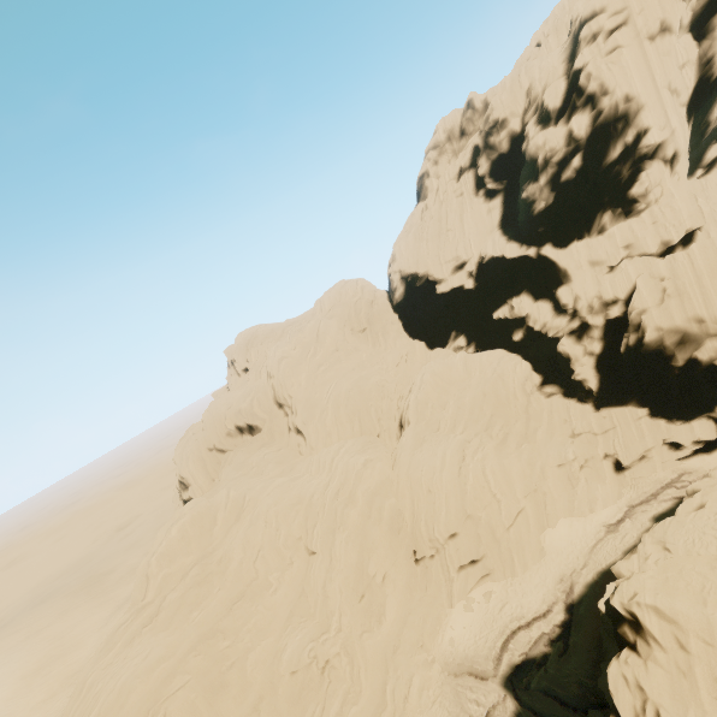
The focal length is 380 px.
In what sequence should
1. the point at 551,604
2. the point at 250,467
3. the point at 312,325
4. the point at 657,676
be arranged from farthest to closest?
1. the point at 312,325
2. the point at 250,467
3. the point at 551,604
4. the point at 657,676

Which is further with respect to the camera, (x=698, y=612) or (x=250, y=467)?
(x=250, y=467)

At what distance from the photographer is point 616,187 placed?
32375 mm

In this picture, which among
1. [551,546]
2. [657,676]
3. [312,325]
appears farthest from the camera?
[312,325]

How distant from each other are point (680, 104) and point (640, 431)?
88.6 ft

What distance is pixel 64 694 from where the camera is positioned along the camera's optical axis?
40955 mm

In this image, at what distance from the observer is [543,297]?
38.8m

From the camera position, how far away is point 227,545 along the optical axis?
32310 millimetres

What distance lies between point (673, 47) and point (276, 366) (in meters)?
46.5

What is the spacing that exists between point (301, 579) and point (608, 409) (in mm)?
30467

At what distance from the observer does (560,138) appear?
33.0 m

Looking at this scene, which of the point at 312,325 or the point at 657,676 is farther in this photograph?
the point at 312,325

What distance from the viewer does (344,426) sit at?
4230cm

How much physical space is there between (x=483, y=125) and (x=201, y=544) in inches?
2035

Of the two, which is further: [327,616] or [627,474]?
[627,474]

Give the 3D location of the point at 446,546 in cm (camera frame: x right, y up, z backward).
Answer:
(720, -1536, -3133)

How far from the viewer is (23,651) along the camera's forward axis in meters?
49.2

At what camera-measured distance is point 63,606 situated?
5826cm

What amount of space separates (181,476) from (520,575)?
42.2 meters

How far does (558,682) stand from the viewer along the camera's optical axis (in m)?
22.8

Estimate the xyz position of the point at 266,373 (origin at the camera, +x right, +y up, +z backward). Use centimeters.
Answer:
(-1233, -202, -5173)

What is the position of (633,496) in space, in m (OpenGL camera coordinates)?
(23.13, -11.60, -32.09)

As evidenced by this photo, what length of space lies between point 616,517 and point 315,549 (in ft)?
80.3
